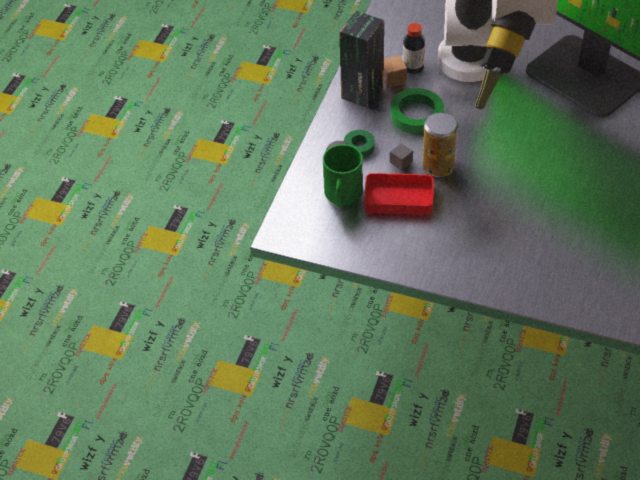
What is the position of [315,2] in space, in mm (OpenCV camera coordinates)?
(-15, -766, 3707)

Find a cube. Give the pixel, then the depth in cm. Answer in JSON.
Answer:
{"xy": [394, 72], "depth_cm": 245.0}

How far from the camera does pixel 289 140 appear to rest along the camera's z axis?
3318 millimetres

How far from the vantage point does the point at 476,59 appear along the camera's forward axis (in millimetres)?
2468

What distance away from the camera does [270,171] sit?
10.639 ft

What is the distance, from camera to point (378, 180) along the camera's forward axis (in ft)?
7.548

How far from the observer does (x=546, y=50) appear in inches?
99.40

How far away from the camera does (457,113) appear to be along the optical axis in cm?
242.4

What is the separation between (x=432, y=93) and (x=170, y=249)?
96.7 centimetres

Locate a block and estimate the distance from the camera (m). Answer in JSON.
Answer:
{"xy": [401, 156], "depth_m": 2.305}

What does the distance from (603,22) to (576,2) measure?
72 millimetres

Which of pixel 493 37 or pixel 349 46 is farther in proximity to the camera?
pixel 349 46

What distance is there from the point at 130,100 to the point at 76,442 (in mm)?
1158

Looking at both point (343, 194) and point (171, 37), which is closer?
point (343, 194)

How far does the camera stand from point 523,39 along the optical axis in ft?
7.000

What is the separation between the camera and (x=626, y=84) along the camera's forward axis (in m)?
2.448

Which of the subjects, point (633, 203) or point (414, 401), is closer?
point (633, 203)

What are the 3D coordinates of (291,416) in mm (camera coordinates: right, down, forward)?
(-68, 420, 2737)

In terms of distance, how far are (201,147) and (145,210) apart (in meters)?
0.274
